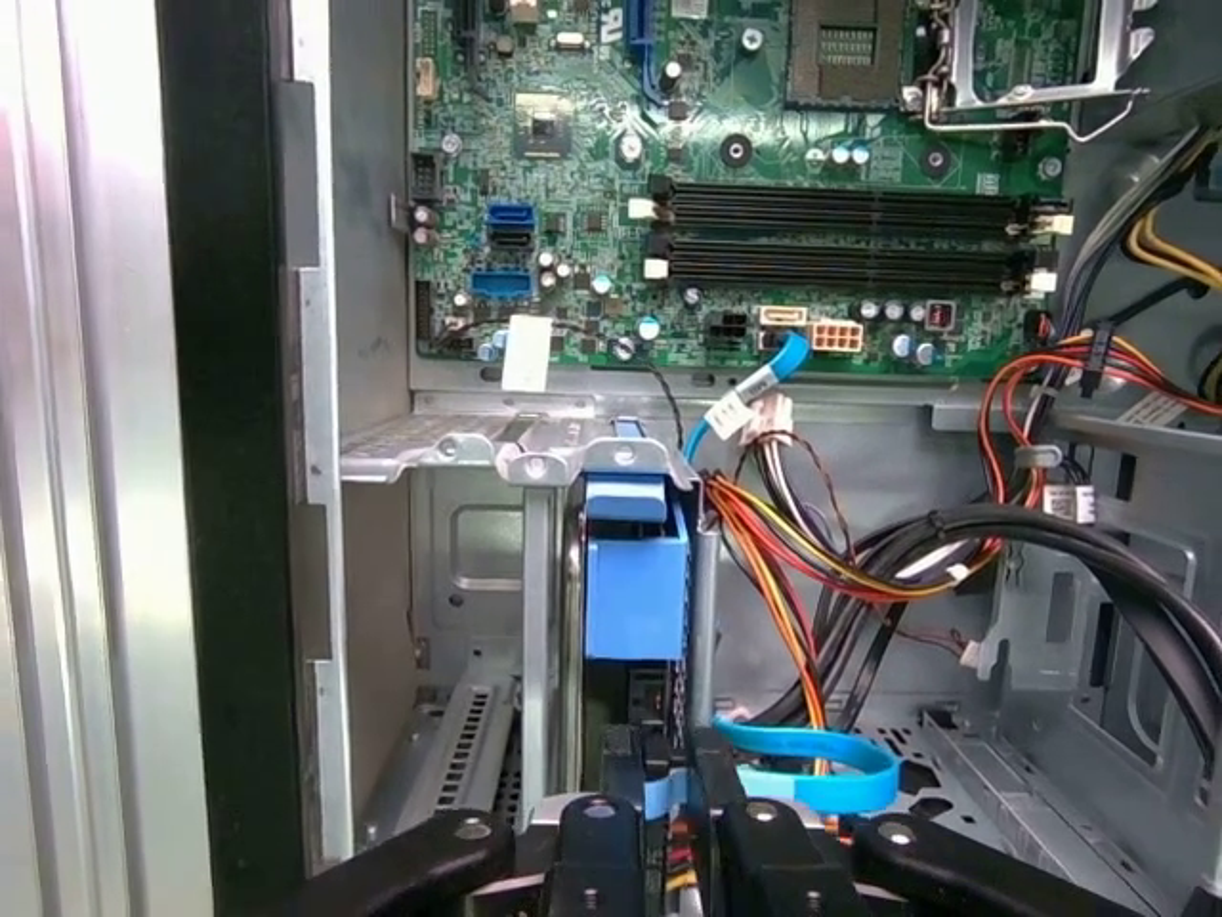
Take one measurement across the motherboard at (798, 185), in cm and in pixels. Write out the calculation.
Actual size ≈ 24.3 cm
Edge pixels: (408, 178), (1061, 191)
Size in the image = √((1061 - 408)² + (191 - 178)²) = 653 px
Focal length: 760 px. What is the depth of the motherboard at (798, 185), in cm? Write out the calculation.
Depth = focal length × actual size / size in the image = 760 × 24.3 / 653 = 28.3 cm
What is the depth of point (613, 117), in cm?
27.5
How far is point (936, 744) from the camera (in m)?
0.31
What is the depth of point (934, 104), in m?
0.27
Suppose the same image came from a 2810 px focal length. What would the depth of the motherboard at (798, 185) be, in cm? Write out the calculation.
Depth = focal length × actual size / size in the image = 2810 × 24.3 / 653 = 104.6 cm
